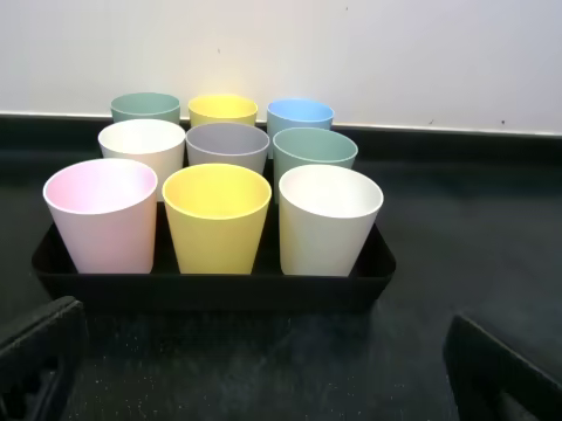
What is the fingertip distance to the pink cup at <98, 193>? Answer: 230mm
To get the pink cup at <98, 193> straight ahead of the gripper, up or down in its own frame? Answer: down
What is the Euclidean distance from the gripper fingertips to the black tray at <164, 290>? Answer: 180mm
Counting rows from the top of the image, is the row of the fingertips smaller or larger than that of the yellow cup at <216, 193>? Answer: larger
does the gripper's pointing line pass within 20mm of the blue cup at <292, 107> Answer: no
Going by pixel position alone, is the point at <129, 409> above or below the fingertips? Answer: below
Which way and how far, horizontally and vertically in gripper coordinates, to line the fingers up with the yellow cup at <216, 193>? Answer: left 36mm / down 45mm
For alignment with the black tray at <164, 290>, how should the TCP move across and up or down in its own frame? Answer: left 66mm / down 94mm
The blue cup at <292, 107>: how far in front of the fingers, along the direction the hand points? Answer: 385mm
